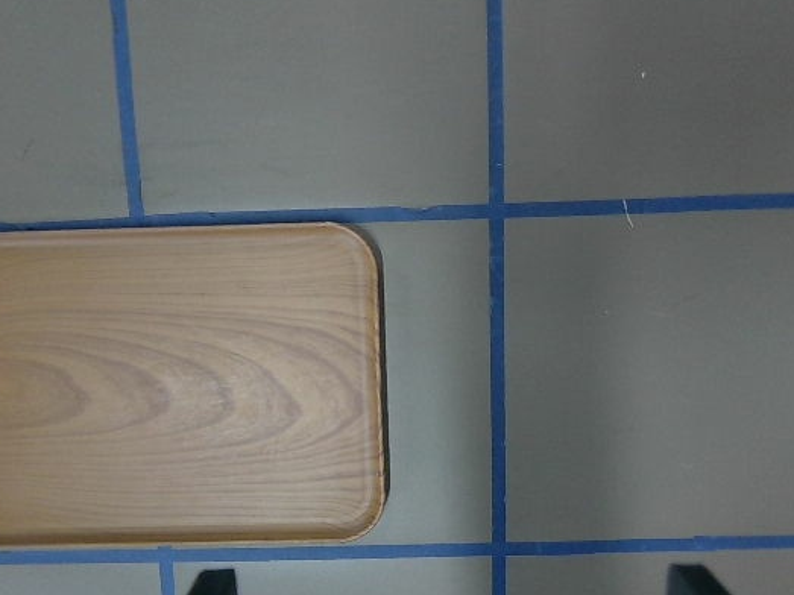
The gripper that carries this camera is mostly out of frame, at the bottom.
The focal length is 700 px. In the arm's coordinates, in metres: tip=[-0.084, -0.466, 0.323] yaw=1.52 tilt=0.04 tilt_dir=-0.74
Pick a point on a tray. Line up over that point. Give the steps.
Tray: pixel (151, 386)
Where the gripper would land: (423, 349)
Offset right in the image ≈ -0.191 m
Offset up in the image ≈ -0.025 m
Image right, in the arm's axes = (cos(yaw), sin(yaw)) = (cos(1.52), sin(1.52)) = (0.051, 0.999)
Image up, in the arm's axes = (-sin(yaw), cos(yaw)) = (-0.999, 0.051)
Move = offset right × image right + offset up × image up = -0.191 × (0.051, 0.999) + (-0.025) × (-0.999, 0.051) = (0.015, -0.192) m
Target = tip + move = (-0.084, -0.466) + (0.015, -0.192) = (-0.069, -0.658) m
Distance to move = √(0.015² + (-0.192)²) = 0.193 m
Lined up already (within 0.02 m)? 0.193 ≥ 0.02, so no
